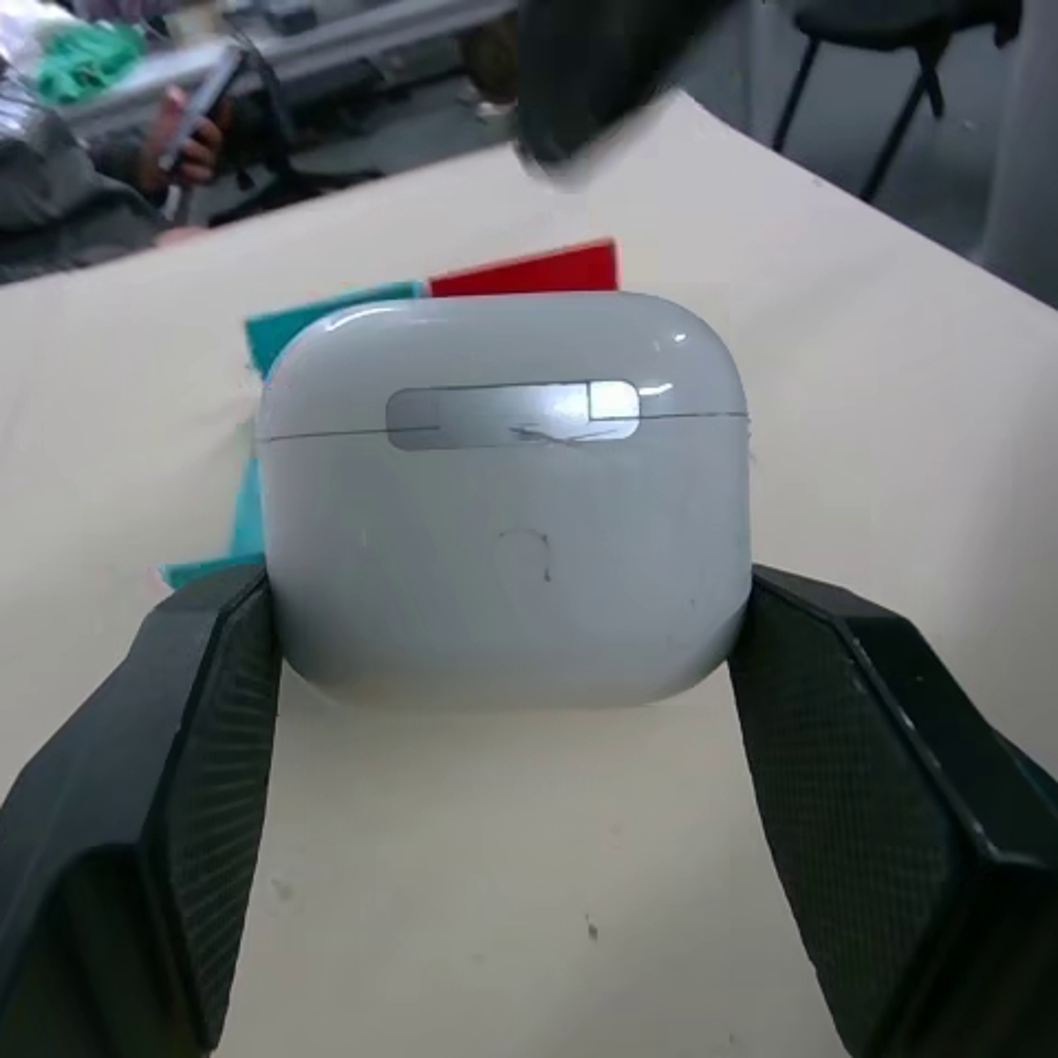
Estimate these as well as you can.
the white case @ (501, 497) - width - 5.2 centimetres
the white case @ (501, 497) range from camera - 8.8 centimetres
